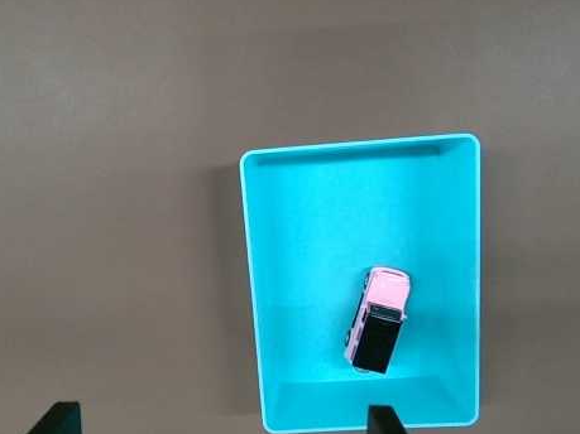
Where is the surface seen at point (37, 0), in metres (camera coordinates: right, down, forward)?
(-0.299, -0.256, 0.568)

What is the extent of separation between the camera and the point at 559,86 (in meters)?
0.585

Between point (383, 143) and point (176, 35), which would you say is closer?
point (383, 143)

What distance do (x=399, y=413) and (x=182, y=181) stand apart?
14.76 inches

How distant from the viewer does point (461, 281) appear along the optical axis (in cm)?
54.2

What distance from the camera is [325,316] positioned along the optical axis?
2.043 ft

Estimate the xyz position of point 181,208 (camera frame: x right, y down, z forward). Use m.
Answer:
(-0.135, -0.010, 0.602)

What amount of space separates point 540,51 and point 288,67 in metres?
0.286

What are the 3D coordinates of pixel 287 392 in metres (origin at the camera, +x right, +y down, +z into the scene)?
(-0.004, 0.226, 0.617)

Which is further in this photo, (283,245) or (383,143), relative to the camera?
(283,245)

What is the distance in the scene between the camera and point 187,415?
640mm

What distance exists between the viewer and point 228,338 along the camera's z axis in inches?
24.63

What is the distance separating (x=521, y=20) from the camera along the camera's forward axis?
575 millimetres

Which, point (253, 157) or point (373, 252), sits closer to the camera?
point (253, 157)

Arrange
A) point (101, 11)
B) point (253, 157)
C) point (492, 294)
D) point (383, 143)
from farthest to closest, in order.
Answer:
point (492, 294), point (101, 11), point (253, 157), point (383, 143)

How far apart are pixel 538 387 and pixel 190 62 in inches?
23.52

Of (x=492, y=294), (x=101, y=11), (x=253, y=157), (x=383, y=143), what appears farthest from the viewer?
(x=492, y=294)

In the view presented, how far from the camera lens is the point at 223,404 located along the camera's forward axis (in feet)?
2.092

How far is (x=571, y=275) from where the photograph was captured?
0.615m

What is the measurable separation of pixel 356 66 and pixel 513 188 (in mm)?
237

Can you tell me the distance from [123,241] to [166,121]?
0.160m

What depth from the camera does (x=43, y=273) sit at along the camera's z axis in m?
0.612
